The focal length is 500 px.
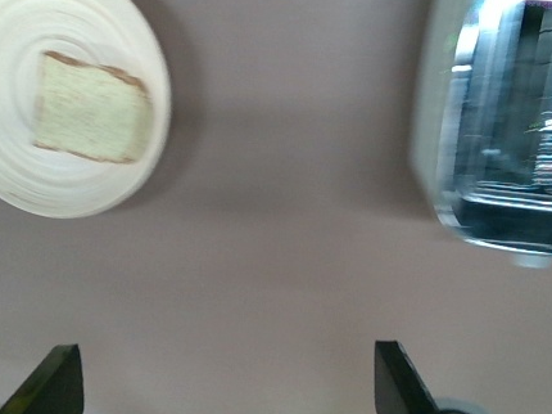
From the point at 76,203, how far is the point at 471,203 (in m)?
0.455

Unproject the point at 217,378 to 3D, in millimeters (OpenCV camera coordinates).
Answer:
(-82, 236, 703)

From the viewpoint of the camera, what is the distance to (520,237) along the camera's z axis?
39.7 cm

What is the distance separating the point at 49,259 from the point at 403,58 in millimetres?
531

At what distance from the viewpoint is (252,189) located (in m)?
0.609

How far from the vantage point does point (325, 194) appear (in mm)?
597

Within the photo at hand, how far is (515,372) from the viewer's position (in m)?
0.635

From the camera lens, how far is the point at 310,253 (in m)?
0.624

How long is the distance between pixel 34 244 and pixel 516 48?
2.052 ft

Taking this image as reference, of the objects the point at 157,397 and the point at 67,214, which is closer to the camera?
the point at 67,214

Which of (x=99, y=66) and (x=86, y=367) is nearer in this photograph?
(x=99, y=66)

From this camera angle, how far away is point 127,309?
689 mm

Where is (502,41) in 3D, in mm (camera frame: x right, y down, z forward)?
(165, -121, 358)

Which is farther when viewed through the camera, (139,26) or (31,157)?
(31,157)

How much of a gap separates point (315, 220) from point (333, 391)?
0.242 meters

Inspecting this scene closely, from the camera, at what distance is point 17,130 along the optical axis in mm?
605

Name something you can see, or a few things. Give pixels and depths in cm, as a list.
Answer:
- toaster (551,91): 36.6 cm
- bread (93,108): 56.3 cm
- plate (1,41): 56.8 cm

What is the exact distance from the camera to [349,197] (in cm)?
59.4
